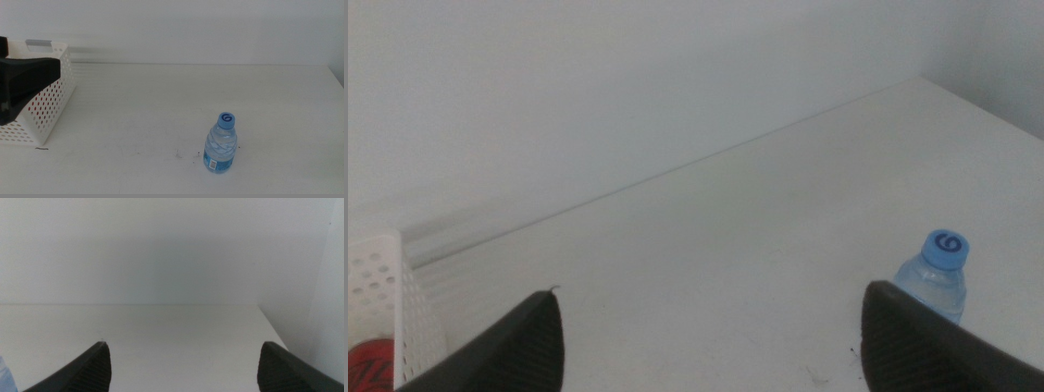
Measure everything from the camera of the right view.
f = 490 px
- Work out how far left or right the bottle located at <937, 271> is from the claw. Roughly is fine.
- right 21 centimetres
- How far forward must the end effector still travel before its fingertips draw level with the bottle located at <937, 271>? Roughly is fine.
- ~28 centimetres
